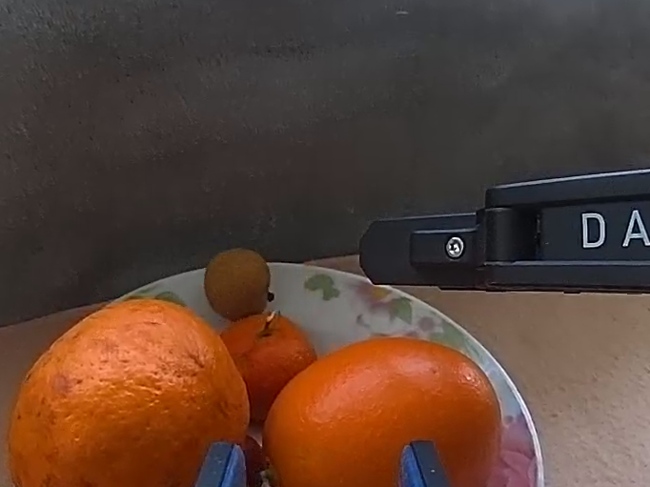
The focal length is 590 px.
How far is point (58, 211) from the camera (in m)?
0.203
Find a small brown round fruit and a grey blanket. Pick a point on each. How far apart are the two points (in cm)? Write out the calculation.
Small brown round fruit: at (235, 277), depth ≈ 22.3 cm
Grey blanket: at (50, 96), depth ≈ 17.4 cm
Offset across the image ≈ 8.4 cm
Depth offset = 22.3 − 17.4 = 4.9 cm
Straight-line distance = √(offset across the image² + depth offset²) = √(8.4² + 4.9²) = 9.7 cm
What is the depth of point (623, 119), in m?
0.320
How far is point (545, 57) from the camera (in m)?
0.269
